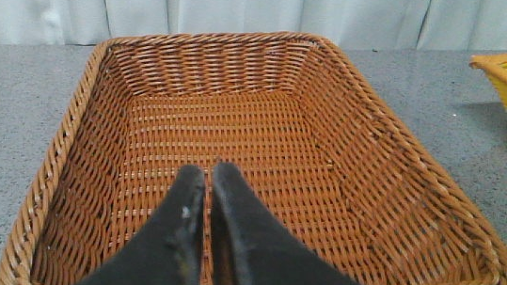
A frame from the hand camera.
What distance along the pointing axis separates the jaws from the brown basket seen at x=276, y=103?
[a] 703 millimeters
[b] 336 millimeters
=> b
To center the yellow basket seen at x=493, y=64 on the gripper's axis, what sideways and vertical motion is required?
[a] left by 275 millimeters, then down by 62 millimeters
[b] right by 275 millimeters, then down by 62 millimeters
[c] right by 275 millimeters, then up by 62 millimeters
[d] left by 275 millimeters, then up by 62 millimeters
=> b
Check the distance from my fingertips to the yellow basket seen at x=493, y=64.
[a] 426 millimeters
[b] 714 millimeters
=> a
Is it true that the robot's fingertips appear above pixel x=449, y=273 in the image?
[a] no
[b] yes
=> b
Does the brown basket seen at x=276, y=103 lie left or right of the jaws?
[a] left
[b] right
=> b
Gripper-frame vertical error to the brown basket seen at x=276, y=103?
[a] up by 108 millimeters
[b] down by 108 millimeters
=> b
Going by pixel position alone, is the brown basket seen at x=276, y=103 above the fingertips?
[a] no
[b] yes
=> b
